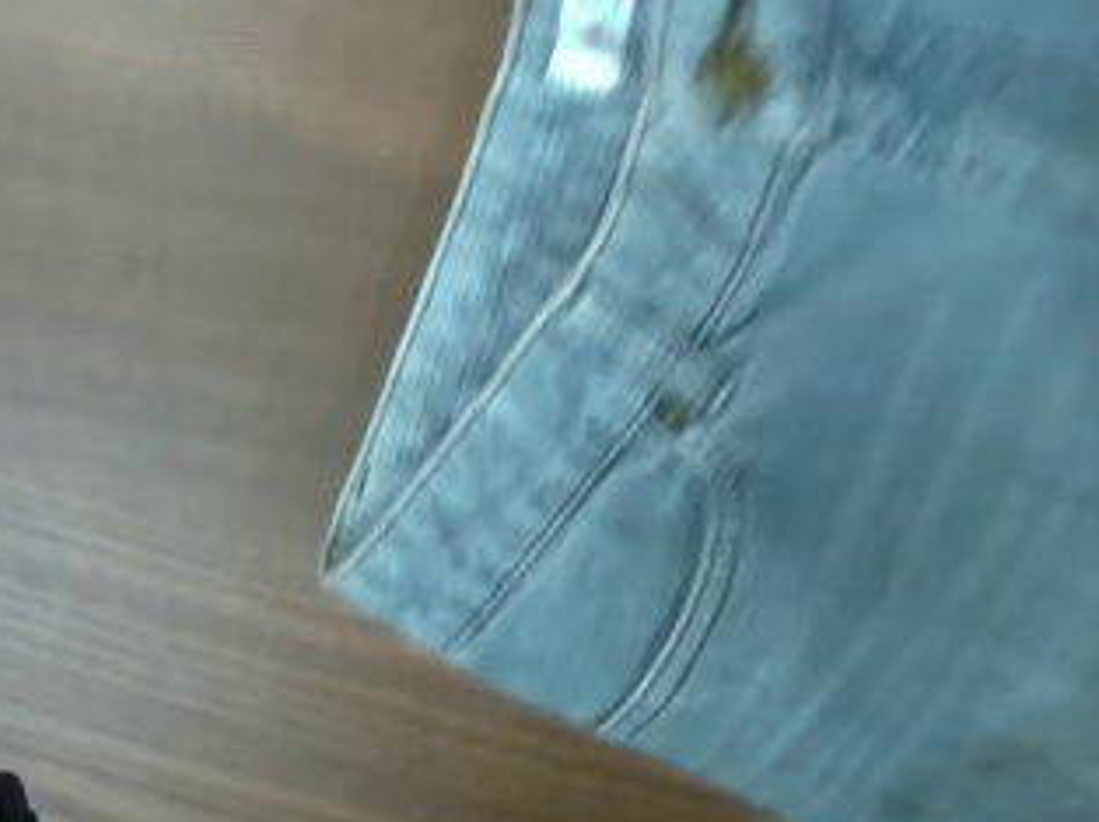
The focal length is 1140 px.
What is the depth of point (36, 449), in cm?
32.4
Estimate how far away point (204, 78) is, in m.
0.289
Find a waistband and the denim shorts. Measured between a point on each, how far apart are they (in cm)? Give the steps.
Waistband: at (621, 180), depth ≈ 30.0 cm
Denim shorts: at (981, 463), depth ≈ 33.1 cm
Offset across the image ≈ 13.0 cm
Depth offset = 33.1 − 30.0 = 3.1 cm
Straight-line distance = √(offset across the image² + depth offset²) = √(13.0² + 3.1²) = 13.4 cm
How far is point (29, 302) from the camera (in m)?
0.309
